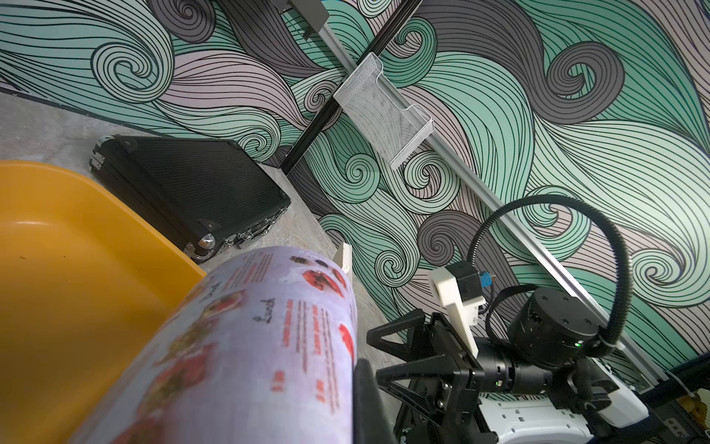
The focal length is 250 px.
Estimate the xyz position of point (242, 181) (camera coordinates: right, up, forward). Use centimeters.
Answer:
(-22.2, 8.7, 50.8)

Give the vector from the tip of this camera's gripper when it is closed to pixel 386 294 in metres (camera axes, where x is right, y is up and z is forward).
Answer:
(0.111, -0.147, 0.673)

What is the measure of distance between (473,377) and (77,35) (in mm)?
700

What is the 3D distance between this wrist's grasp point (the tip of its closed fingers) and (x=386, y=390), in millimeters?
204

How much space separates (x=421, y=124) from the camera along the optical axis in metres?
0.637

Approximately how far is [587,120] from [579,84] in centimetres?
7.9

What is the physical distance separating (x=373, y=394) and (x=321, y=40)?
0.759 metres

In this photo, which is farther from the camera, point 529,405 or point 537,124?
point 537,124

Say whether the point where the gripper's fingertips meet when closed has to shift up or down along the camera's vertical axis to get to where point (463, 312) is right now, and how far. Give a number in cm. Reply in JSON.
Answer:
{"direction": "down", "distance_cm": 3.4}

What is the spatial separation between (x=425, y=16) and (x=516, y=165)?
46.7 centimetres

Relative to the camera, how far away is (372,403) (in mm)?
69

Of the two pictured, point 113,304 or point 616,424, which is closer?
point 113,304

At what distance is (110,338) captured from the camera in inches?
10.07

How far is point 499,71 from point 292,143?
2.060 ft

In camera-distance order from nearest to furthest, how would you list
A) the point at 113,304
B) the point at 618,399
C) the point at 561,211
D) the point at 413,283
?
the point at 113,304
the point at 618,399
the point at 561,211
the point at 413,283

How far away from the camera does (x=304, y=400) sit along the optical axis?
6.2 cm

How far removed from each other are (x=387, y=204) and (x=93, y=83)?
0.674 metres

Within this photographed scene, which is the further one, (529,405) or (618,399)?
(529,405)

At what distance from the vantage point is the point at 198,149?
472 millimetres

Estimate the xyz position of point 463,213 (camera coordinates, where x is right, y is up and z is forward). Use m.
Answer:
(0.307, 0.033, 0.678)

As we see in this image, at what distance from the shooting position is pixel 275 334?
0.077m

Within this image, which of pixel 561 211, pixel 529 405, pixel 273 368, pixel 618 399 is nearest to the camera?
pixel 273 368

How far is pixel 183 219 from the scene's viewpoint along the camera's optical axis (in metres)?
0.351

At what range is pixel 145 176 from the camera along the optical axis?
1.149ft

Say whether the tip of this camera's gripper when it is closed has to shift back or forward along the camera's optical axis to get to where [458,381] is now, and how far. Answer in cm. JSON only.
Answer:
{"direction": "forward", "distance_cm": 14.3}

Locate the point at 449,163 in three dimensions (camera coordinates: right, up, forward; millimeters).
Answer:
(267, 158, 668)

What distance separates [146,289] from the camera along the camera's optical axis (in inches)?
12.00
